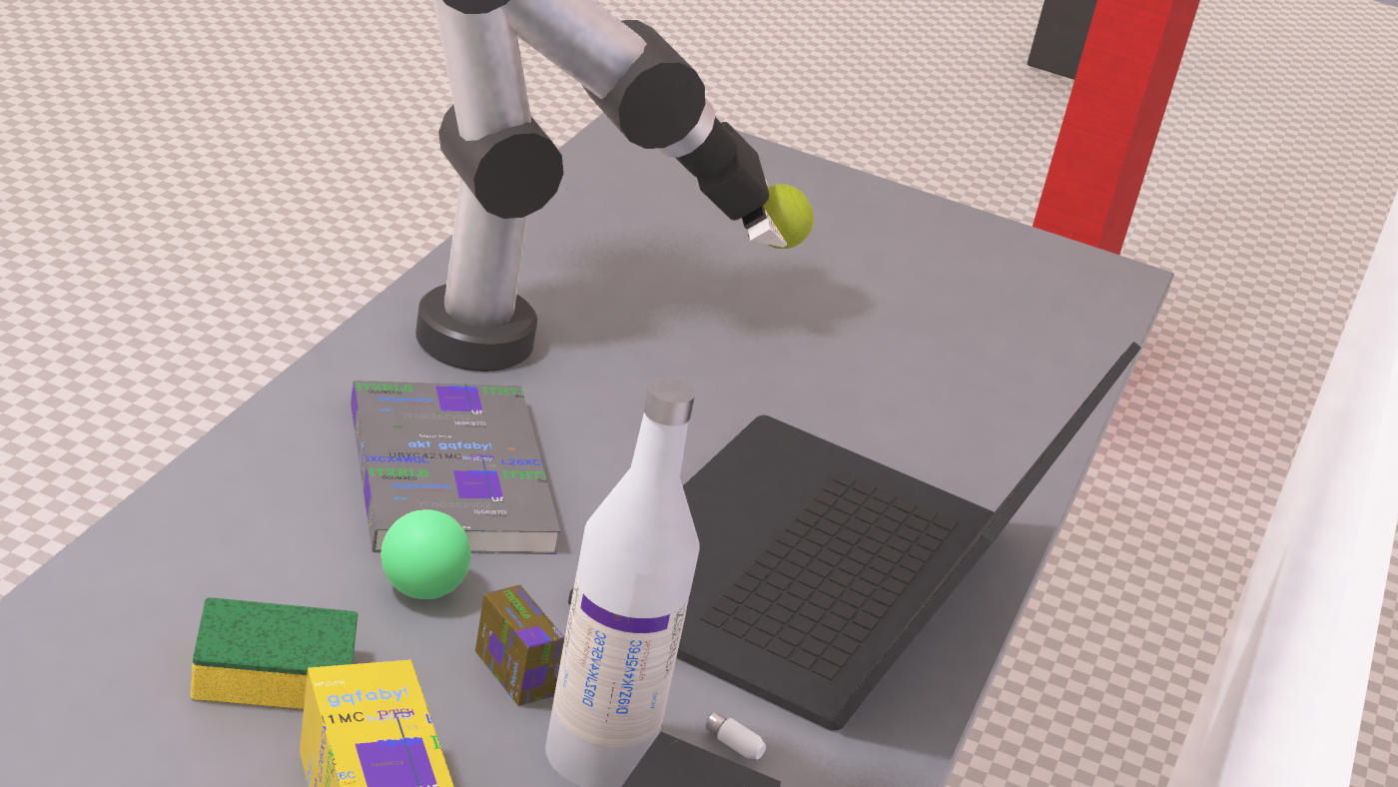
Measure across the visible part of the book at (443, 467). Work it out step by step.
Real span ≈ 14.8 cm
Opposite edges: (359, 466), (543, 469)
Span in pixels = sqrt((543 - 359)^2 + (469 - 466)^2) = 184 px
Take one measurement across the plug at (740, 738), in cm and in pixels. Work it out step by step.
Real span ≈ 4.7 cm
Opposite edges: (708, 718), (763, 753)
Span in pixels = sqrt((763 - 708)^2 + (753 - 718)^2) = 65 px
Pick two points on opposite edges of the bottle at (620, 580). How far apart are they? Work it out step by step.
Real span ≈ 7.5 cm
Opposite edges: (577, 572), (689, 594)
Span in pixels = sqrt((689 - 577)^2 + (594 - 572)^2) = 114 px
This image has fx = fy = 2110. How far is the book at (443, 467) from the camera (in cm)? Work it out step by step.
Depth = focal length * real span / span in pixels = 2110 * 14.8 / 184 = 169.7 cm
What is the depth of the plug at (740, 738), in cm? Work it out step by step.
Depth = focal length * real span / span in pixels = 2110 * 4.7 / 65 = 152.6 cm
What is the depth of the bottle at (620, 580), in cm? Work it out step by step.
Depth = focal length * real span / span in pixels = 2110 * 7.5 / 114 = 138.8 cm
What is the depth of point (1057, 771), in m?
2.641
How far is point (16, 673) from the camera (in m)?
1.432
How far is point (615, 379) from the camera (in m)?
1.895
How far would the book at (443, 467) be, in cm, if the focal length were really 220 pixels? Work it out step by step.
Depth = focal length * real span / span in pixels = 220 * 14.8 / 184 = 17.7 cm
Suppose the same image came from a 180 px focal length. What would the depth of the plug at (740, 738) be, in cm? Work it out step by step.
Depth = focal length * real span / span in pixels = 180 * 4.7 / 65 = 13.0 cm
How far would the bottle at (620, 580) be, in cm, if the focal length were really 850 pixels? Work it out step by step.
Depth = focal length * real span / span in pixels = 850 * 7.5 / 114 = 55.9 cm
